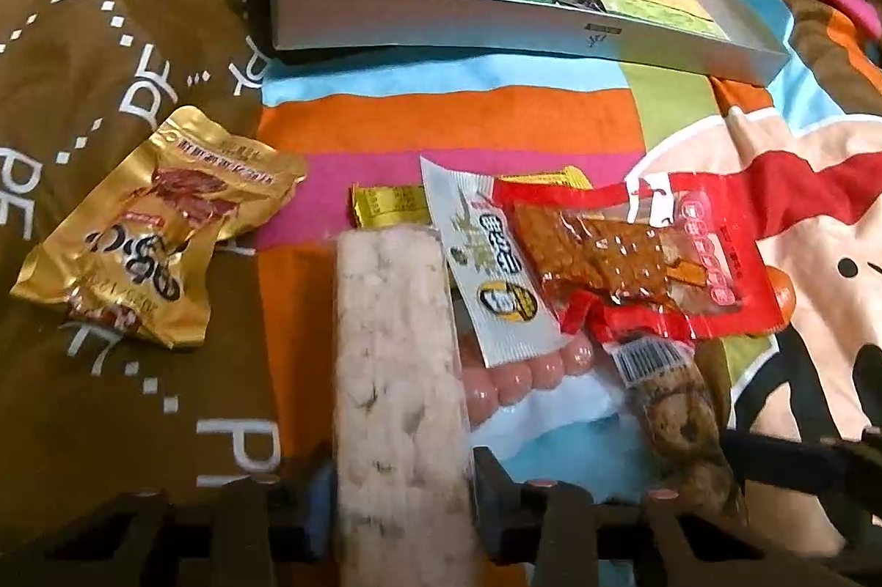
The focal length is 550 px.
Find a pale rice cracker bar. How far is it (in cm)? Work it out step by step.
Location: (393, 401)
Edge pixels: (333, 423), (467, 415)
Span in the image = sqrt((467 - 333)**2 + (423 - 415)**2) = 134 px
Real span ~ 3.4 cm
Depth = focal length * real span / span in the image = 550 * 3.4 / 134 = 14.0 cm
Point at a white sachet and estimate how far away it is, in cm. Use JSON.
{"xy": [489, 278], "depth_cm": 18.9}
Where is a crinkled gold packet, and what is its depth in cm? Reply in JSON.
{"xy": [149, 233], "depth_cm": 15.6}
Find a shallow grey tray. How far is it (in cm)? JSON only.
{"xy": [471, 32], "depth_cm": 23.9}
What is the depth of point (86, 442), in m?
0.129
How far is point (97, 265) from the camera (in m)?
0.144
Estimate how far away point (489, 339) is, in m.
0.179
